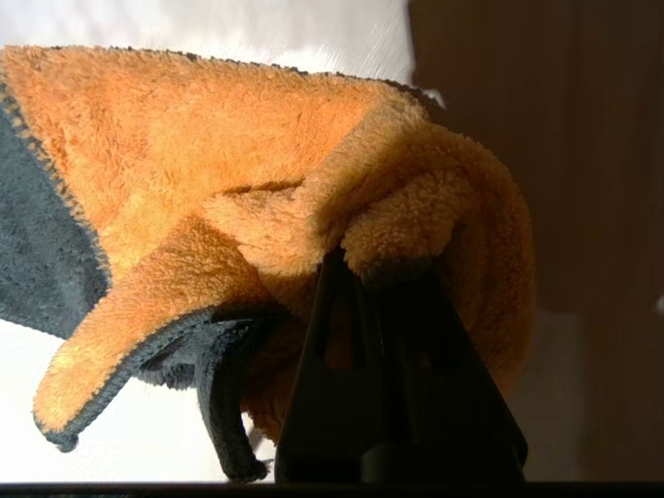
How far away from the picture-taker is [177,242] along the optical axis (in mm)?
128

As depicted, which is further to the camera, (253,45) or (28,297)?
(28,297)

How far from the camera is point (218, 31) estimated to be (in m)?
0.126

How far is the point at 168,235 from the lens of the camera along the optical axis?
0.433ft

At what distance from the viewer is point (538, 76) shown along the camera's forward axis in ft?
0.393

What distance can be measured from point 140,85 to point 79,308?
83mm

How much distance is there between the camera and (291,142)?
12.4cm

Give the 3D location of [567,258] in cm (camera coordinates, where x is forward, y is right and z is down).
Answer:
(13.8, 7.4, 0.3)

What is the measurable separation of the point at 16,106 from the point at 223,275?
80mm

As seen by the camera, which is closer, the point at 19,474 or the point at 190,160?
the point at 190,160

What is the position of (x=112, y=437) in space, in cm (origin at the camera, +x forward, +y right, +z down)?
(18.7, -9.2, 7.9)

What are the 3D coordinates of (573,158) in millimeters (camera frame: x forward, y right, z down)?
(127, 69, -26)

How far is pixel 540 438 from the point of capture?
165 millimetres

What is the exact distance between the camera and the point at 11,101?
131 millimetres

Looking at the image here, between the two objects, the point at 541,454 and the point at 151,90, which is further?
the point at 541,454

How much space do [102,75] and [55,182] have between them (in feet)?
0.123

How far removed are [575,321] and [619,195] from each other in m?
0.043

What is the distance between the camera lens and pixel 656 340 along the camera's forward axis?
0.474 ft

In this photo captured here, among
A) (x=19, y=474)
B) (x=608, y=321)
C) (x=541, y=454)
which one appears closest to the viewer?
(x=608, y=321)

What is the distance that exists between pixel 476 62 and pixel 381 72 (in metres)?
0.026

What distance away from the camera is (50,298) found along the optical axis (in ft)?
0.521

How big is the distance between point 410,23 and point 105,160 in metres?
0.096

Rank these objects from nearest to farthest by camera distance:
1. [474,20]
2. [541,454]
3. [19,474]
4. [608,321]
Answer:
[474,20], [608,321], [541,454], [19,474]
